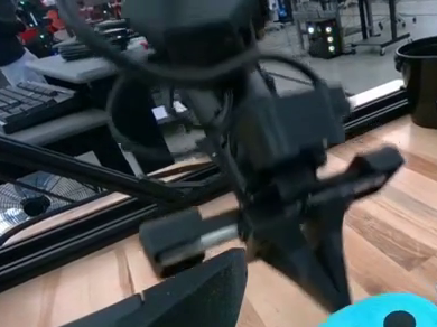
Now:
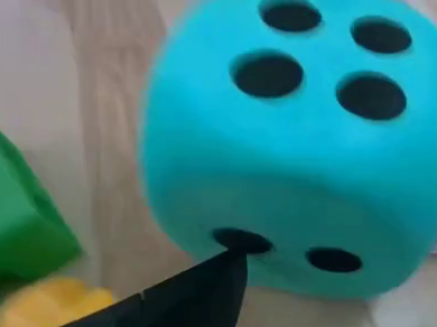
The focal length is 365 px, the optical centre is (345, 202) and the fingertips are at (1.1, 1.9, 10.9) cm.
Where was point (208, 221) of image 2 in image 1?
out of view
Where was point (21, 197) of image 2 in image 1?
out of view
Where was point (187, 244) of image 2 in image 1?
out of view
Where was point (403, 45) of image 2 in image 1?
[413, 323]
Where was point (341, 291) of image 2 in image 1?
out of view
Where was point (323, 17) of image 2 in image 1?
out of view
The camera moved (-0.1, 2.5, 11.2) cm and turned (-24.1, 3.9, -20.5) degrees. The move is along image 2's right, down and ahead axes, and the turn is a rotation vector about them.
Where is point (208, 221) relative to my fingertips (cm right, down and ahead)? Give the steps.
Same point in image 1: out of view, so can't triangulate
Estimated depth ≈ 9.8 cm
Right of the camera = (x - centre x) · depth / focal length = (208 - 345) · 9.8 / 365 = -3.7 cm
Down from the camera = (y - centre y) · depth / focal length = (221 - 202) · 9.8 / 365 = 0.5 cm
From the fingertips = (right, down, depth) - fingertips = (-3.7, 0.5, 9.8) - (1.1, 1.9, 10.9) = (-4.8, -1.4, -1.1) cm
Is that point where the fingertips would close? maybe
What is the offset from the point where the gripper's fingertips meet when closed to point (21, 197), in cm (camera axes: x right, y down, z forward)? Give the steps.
Same point in image 1: out of view, so can't triangulate
Estimated depth ≈ 11.1 cm
Right of the camera ≈ -10.0 cm
Down from the camera ≈ -0.2 cm
From the fingertips = (right, down, depth) - fingertips = (-10.0, -0.2, 11.1) - (1.1, 1.9, 10.9) = (-11.1, -2.1, 0.2) cm
Is that point where the fingertips would close? no
